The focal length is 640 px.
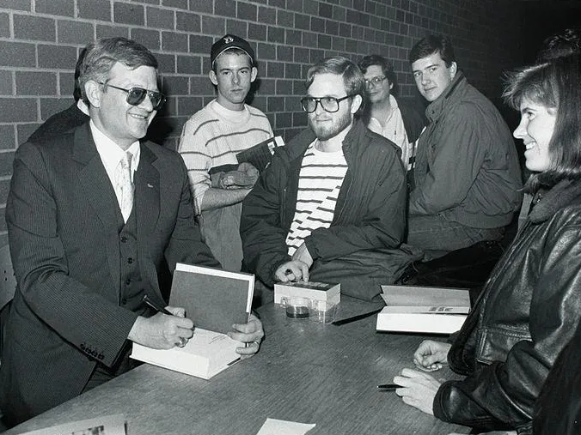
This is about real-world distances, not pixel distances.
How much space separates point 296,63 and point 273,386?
3.76m

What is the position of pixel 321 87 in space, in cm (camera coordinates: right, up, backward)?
(15, 63, -308)

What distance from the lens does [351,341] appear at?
212cm

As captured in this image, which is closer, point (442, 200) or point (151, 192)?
point (151, 192)

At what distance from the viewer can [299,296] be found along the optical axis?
2.39 metres

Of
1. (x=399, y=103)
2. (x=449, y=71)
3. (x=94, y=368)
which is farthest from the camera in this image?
(x=399, y=103)

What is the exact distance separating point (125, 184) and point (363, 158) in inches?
46.6

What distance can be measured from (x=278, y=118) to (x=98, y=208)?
2.95 metres

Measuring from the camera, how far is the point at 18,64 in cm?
295

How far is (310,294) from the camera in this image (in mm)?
2362

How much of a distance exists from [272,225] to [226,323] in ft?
3.79

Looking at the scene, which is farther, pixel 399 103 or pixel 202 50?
pixel 399 103

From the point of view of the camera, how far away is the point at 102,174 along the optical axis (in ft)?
7.30

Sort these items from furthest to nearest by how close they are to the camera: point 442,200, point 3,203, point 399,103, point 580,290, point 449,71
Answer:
point 399,103 > point 449,71 > point 442,200 > point 3,203 > point 580,290

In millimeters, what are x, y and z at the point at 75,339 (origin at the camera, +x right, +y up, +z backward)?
(-683, -387, -2043)

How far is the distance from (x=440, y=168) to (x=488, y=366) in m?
2.16

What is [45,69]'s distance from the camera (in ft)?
10.1

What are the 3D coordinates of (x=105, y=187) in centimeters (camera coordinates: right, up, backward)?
(-64, 10, -222)

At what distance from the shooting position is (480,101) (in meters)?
3.81

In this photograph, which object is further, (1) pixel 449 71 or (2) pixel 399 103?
(2) pixel 399 103

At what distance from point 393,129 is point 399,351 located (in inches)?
121

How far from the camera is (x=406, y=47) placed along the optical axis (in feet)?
22.3

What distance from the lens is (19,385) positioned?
2.13 m
